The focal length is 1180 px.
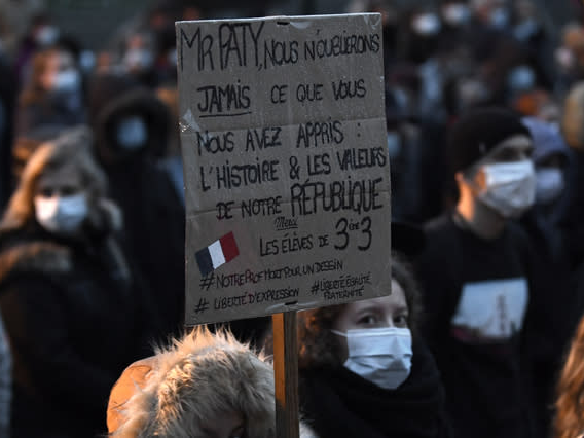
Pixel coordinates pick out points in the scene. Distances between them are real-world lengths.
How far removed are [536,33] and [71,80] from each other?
646 centimetres

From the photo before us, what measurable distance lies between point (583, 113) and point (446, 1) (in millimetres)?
7378

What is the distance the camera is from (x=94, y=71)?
41.4ft

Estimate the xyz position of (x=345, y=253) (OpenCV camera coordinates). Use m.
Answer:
(0.14, 0.09, 3.04)

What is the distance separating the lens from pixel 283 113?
2.90 meters

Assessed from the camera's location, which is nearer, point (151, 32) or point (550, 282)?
point (550, 282)

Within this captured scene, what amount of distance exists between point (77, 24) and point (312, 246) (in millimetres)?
15046

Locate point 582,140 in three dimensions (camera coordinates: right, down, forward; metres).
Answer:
(1.95, -0.53, 7.91)

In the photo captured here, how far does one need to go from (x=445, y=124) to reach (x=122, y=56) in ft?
14.7

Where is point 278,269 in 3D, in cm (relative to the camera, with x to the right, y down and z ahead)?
(-3, 13, 290)

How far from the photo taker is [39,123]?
373 inches

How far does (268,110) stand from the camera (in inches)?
113

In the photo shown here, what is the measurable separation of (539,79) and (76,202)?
271 inches

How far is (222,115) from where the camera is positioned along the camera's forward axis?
278 cm

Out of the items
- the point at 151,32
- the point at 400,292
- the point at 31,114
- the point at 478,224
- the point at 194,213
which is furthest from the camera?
the point at 151,32

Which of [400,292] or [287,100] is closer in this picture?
[287,100]

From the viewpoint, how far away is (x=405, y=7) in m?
15.2

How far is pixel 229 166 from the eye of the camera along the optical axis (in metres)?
2.79

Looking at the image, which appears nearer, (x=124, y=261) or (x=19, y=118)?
(x=124, y=261)

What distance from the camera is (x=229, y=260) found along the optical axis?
111 inches

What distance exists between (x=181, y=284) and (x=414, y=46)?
7345 millimetres

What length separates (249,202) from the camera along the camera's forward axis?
2835 millimetres

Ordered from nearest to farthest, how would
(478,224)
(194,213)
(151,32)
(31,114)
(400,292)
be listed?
(194,213) < (400,292) < (478,224) < (31,114) < (151,32)
